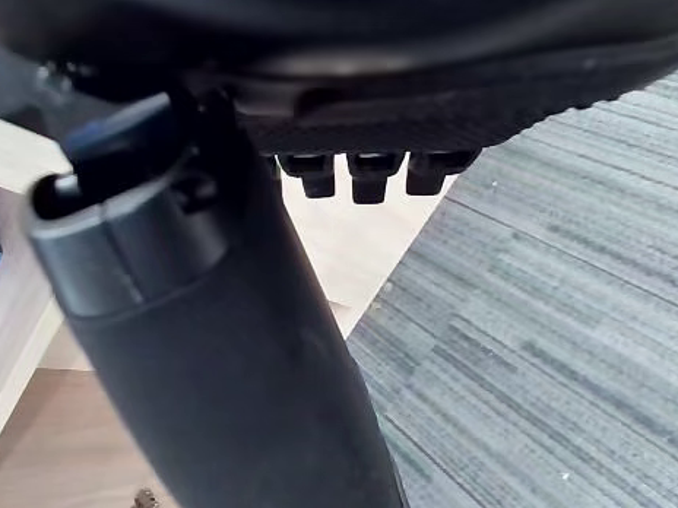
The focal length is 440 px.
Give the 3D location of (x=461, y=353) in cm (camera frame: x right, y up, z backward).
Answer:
(17.1, -14.1, -63.8)

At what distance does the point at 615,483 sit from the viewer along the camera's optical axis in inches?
20.50

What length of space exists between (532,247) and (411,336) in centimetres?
21.1

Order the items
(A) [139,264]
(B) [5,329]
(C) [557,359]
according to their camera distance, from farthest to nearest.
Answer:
(C) [557,359]
(B) [5,329]
(A) [139,264]

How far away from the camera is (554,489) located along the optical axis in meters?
0.546

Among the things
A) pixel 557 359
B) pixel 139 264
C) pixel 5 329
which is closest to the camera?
pixel 139 264

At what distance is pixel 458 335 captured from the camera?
647mm

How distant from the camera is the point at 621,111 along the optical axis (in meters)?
0.611

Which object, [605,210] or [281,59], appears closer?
[281,59]

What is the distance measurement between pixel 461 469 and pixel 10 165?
60.6cm

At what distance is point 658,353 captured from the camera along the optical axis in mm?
530

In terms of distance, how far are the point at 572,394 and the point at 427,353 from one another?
18.4 cm

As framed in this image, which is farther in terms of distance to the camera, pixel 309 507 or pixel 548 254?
pixel 548 254

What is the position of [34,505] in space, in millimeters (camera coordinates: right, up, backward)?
(-384, -319, -526)

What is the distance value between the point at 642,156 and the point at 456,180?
9.03 inches

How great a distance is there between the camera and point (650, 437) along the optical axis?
51.5cm

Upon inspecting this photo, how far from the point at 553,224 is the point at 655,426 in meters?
0.261

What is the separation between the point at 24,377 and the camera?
37.0 centimetres

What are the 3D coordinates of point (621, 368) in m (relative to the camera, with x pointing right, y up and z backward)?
(0.329, -0.134, -0.544)

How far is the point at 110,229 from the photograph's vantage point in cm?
4.5

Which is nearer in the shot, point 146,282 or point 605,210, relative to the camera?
point 146,282

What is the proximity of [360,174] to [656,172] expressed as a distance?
59.0 cm

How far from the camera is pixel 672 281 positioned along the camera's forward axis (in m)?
0.540
